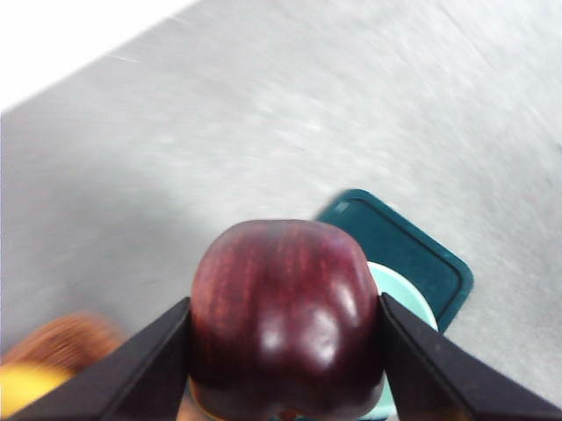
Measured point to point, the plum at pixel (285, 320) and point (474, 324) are 14.0 inches apart.
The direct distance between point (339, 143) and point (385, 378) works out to 15.6 inches.
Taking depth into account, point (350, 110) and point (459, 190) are 6.5 inches apart.
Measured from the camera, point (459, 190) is 18.3 inches away.
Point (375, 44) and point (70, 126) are 16.5 inches apart.
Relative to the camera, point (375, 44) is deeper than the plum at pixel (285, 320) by 19.0 inches.
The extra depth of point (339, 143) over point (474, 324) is 3.7 inches.
